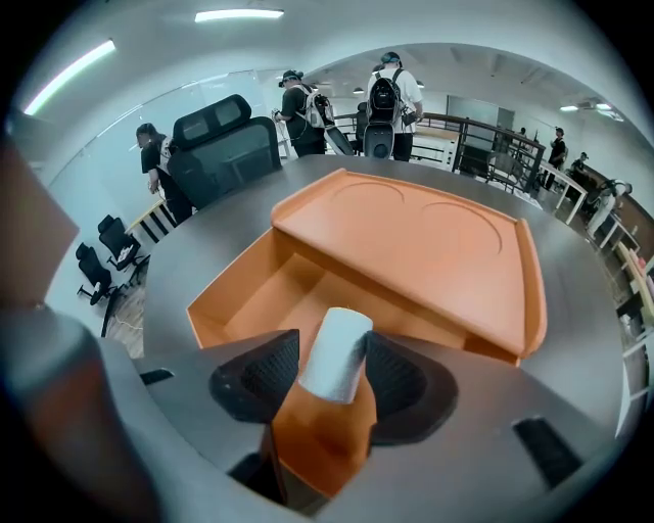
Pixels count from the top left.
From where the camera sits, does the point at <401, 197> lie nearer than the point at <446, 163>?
Yes.

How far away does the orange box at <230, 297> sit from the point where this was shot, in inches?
It's about 6.3 inches away.

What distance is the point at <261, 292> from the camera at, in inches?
Looks like 7.5 inches.

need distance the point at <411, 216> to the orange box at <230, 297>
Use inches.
~8.7 inches

